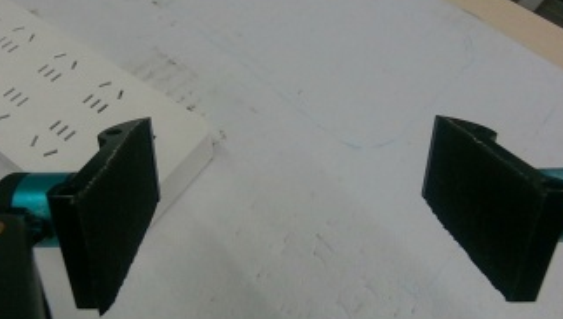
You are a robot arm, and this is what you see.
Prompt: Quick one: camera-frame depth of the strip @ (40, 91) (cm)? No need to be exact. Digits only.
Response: 22

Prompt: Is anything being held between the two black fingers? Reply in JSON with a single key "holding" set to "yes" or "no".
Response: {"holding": "no"}

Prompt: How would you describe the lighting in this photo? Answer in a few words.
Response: Dim and fairly even

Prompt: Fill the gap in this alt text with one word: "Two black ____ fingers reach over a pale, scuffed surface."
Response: gripper

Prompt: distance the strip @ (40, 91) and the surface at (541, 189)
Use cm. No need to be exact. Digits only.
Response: 25

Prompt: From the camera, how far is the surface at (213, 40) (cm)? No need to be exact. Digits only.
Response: 30

